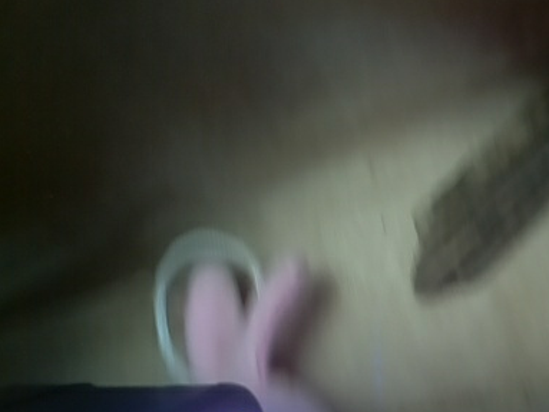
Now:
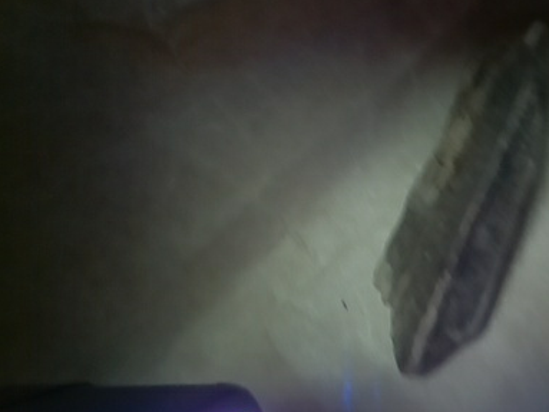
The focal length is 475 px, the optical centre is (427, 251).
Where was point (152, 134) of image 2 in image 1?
[301, 33]
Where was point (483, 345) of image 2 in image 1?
[473, 290]
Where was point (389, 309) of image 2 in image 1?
[417, 235]
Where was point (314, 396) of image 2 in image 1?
[333, 280]
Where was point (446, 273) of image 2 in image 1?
[473, 221]
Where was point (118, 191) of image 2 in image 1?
[255, 64]
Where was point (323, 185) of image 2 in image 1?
[401, 127]
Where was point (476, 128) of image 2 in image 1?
[535, 135]
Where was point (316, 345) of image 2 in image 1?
[348, 242]
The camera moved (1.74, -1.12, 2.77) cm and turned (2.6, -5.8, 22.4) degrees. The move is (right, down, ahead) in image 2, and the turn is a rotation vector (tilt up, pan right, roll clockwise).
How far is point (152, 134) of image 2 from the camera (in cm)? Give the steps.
Same point in image 1: (301, 33)
Lens distortion: too large to triangulate
Estimated depth ≈ 8.8 cm
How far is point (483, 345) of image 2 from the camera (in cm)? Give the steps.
Same point in image 1: (473, 290)
Lens distortion: small
Corrected for the turn = (473, 290) rotated by (-2.6, 5.8, -22.4) degrees = (537, 282)
Shift in y = 282 − 345 = -63 px
Pixels from centre = 282 − 251 = 31 px
Depth = (focal length × move down − pixels from centre × move ahead) / shift = (475 × (-1.12) − 31 × 2.77) / (-63) = (-532 − 85.87) / (-63) = -617.87 / (-63) = 9.8 cm
